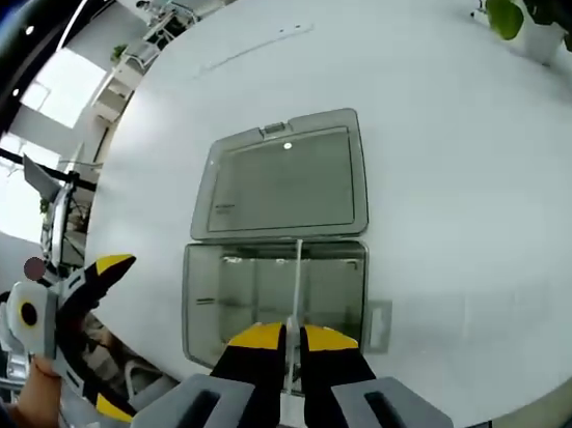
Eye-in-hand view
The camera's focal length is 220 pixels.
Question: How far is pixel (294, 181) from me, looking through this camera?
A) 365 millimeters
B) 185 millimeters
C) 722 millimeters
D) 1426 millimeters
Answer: B)

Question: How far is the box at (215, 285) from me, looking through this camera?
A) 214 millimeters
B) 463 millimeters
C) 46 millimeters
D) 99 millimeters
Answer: A)

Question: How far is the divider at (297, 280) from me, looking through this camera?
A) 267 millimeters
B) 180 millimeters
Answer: B)

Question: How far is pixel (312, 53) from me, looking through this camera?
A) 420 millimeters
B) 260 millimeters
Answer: B)

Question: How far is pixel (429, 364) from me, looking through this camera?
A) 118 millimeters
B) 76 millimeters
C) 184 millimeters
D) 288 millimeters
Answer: A)

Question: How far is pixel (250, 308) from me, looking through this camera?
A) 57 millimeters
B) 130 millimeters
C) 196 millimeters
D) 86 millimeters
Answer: C)

